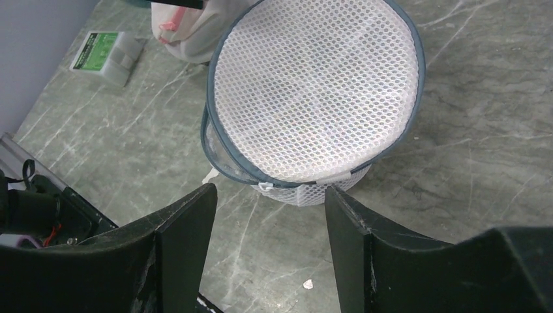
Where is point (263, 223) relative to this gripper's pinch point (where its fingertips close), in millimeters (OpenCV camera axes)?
(-14, 58, 168)

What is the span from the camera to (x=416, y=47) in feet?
0.631

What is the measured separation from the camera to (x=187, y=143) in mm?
396

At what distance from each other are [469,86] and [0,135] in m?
0.839

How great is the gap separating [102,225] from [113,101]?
216 mm

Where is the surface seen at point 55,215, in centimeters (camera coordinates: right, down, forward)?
(-34.5, 9.2, 42.8)

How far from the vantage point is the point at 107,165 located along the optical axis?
1.466 ft

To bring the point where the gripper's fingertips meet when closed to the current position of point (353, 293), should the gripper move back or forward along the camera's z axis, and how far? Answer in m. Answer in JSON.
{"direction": "back", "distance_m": 0.057}

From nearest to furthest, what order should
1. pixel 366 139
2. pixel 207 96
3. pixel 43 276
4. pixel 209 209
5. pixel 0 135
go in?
pixel 43 276
pixel 209 209
pixel 366 139
pixel 207 96
pixel 0 135

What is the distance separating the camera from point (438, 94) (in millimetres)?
289

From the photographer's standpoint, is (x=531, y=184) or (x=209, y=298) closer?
(x=531, y=184)

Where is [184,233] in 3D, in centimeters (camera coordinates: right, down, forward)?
(-3.5, 2.8, 10.0)

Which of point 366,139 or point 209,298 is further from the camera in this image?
point 209,298

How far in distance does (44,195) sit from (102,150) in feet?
0.336

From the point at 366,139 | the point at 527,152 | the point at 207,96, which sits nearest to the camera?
the point at 366,139

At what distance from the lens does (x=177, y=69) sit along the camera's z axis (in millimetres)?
452

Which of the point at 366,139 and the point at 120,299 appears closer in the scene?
the point at 120,299

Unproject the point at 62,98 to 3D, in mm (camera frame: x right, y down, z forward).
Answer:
(-438, -114, 558)

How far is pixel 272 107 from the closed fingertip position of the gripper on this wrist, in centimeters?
8.4

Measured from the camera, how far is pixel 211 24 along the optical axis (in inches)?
13.57

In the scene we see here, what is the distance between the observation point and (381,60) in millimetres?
198

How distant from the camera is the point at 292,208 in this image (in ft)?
1.016

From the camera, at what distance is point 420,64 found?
189 millimetres

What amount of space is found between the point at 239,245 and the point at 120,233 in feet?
0.819

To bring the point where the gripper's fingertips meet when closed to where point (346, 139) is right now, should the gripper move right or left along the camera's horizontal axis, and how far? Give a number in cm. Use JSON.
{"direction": "right", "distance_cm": 5.0}

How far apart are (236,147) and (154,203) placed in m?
0.238

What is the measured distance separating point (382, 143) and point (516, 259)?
0.158 meters
